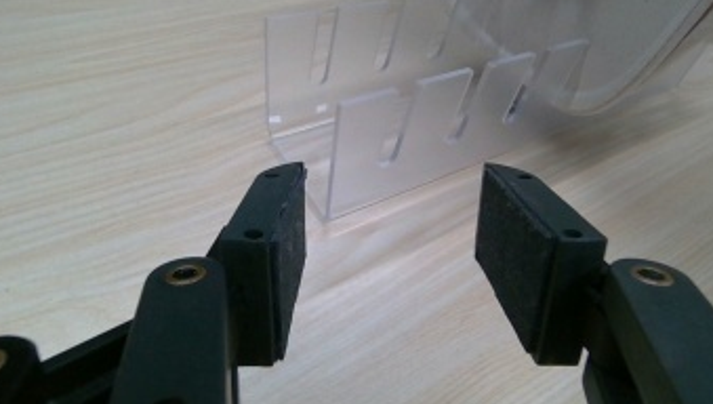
relative depth the rack at pixel (413, 116) wrt the surface at (638, 337): 12.8 cm
viewer distance to the surface at (579, 135): 28.4 cm
point-to-point distance the surface at (125, 154)–the rack at pixel (413, 116): 14.3 cm
